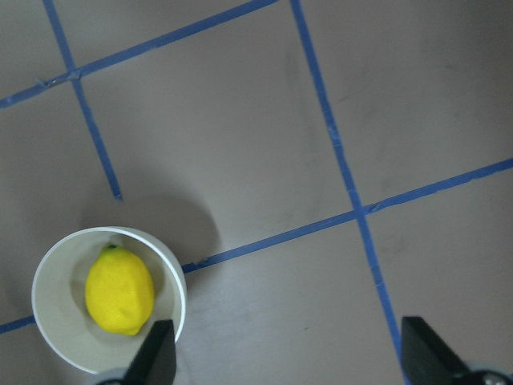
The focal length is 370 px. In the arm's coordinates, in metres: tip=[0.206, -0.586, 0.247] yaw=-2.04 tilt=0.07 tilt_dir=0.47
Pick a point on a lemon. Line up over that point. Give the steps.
Lemon: pixel (120, 297)
Spot straight below the gripper: (282, 228)
Offset right in the image ≈ -0.162 m
Offset up in the image ≈ -0.057 m
Image right, in the arm's axes = (cos(yaw), sin(yaw)) = (cos(-2.04), sin(-2.04)) = (-0.452, -0.892)
Image up, in the arm's axes = (-sin(yaw), cos(yaw)) = (0.892, -0.452)
Move = offset right × image right + offset up × image up = -0.162 × (-0.452, -0.892) + (-0.057) × (0.892, -0.452) = (0.022, 0.170) m
Goal = tip + move = (0.206, -0.586) + (0.022, 0.170) = (0.228, -0.416) m
Distance to move = √(0.022² + 0.170²) = 0.171 m
Lined up before the move (within 0.02 m)? 0.171 ≥ 0.02, so no
